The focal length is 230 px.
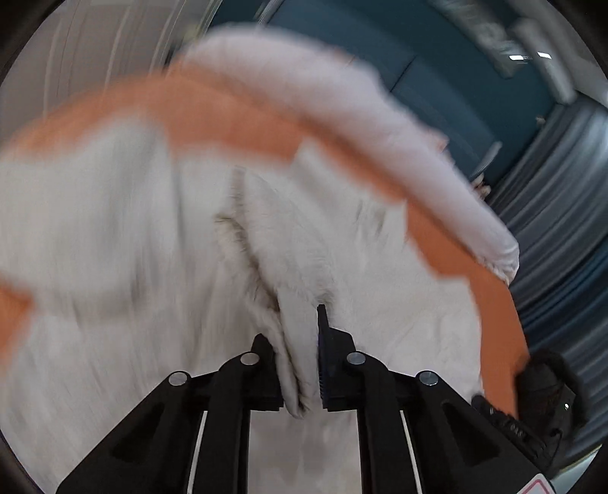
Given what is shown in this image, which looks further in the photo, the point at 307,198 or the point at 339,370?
the point at 307,198

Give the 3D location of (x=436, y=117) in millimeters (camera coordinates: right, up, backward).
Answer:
(881, 947, -1212)

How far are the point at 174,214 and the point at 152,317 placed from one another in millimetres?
100

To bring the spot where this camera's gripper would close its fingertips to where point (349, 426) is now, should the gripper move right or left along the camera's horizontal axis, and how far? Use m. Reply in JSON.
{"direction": "right", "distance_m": 0.039}

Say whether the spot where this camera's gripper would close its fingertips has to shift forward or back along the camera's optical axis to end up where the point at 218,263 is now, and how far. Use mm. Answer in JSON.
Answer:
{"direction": "forward", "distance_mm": 66}

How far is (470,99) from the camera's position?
1097 mm

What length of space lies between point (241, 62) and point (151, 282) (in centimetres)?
69.7

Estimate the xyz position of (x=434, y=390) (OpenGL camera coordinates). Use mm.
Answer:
(43, -44, -61)

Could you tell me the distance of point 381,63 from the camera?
3.432 feet

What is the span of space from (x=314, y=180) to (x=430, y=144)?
584 mm

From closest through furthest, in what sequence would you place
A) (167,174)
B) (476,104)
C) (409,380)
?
(409,380) → (167,174) → (476,104)

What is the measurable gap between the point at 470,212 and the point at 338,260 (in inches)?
27.30

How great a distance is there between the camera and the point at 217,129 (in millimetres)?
375

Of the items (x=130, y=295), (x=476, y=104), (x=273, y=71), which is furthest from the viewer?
(x=476, y=104)

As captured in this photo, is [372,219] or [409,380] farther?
[372,219]

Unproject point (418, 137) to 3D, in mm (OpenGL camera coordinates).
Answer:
(356, 377, -616)

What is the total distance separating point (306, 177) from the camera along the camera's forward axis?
0.343 meters

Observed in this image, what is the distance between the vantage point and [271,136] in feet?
1.506

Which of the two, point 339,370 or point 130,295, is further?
point 130,295

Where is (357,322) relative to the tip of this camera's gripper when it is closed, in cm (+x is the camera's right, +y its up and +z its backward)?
(5.5, -3.4, -10.8)

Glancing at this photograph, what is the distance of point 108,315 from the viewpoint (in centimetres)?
12.3

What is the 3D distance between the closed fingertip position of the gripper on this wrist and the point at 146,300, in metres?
0.121

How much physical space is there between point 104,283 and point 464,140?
1.947 metres

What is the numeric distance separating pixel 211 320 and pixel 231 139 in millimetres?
341

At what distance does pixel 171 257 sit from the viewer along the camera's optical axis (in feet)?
0.578

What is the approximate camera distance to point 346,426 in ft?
0.552

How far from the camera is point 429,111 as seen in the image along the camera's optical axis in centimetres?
119.7
